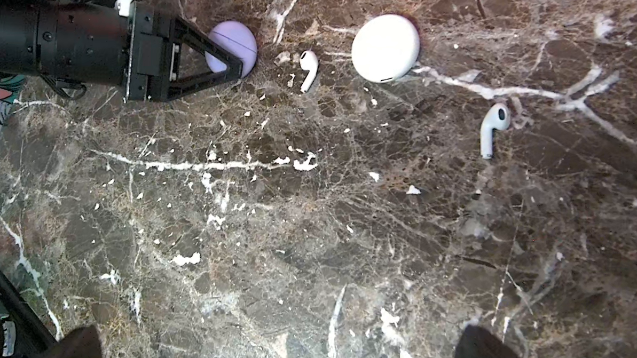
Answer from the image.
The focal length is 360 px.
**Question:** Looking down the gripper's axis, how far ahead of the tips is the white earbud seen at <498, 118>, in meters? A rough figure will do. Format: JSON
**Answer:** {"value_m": 0.14}

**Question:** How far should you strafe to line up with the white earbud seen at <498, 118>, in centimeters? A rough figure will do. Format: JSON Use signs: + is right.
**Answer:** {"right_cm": 14}

